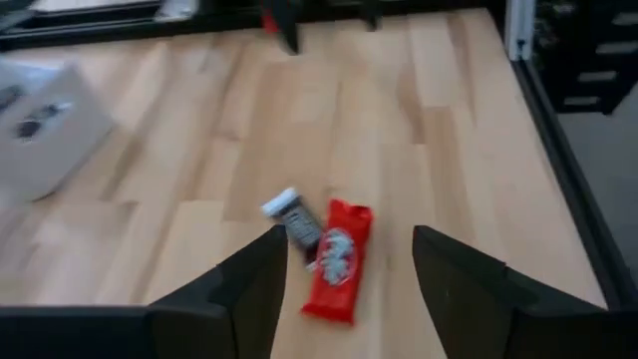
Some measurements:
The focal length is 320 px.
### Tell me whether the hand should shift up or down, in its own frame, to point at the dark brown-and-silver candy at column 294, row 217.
Move down.

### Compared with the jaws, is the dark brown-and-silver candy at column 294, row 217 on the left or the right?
Left, that's it.

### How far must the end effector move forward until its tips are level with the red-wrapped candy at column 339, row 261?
Something like 3.8 in.

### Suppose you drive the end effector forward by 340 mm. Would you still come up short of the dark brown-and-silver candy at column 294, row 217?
no

